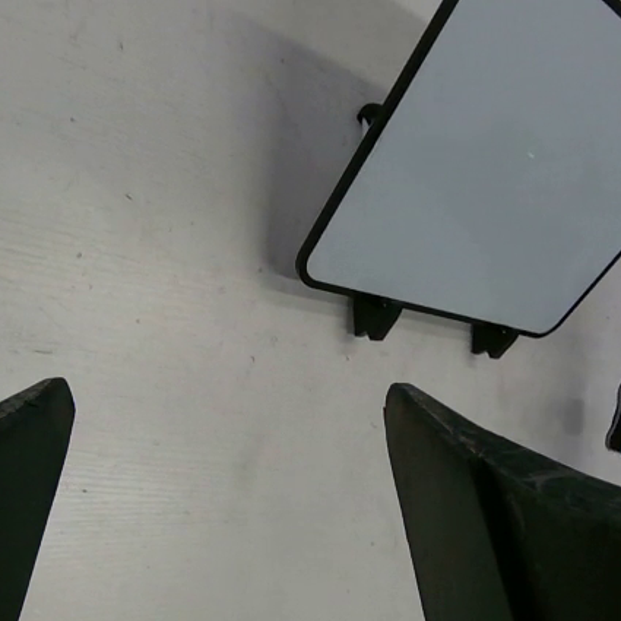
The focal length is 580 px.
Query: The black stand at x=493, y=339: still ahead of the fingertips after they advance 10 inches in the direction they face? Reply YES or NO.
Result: NO
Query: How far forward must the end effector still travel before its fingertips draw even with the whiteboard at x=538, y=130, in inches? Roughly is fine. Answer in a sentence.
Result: Along where the gripper points, the separation between its tips and the whiteboard at x=538, y=130 is 9 inches.
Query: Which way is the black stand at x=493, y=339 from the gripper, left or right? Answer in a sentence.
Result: To bring the tool in line with the black stand at x=493, y=339, nudge it right.
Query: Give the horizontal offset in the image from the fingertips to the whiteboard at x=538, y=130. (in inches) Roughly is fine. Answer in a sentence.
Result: Lining my fingers up with the whiteboard at x=538, y=130 takes a sideways move of 7 inches right.
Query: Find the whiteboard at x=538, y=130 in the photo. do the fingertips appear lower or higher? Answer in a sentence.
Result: The fingertips are lower in the photo.
